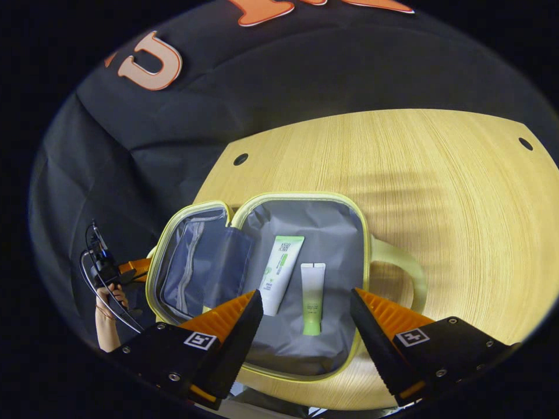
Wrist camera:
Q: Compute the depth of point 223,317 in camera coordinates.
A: About 4.0 in
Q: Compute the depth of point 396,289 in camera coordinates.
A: About 7.7 in
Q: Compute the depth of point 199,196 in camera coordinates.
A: About 22.8 in
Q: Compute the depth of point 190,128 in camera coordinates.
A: About 21.6 in
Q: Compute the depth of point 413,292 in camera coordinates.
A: About 7.0 in
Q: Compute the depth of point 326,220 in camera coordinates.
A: About 10.6 in
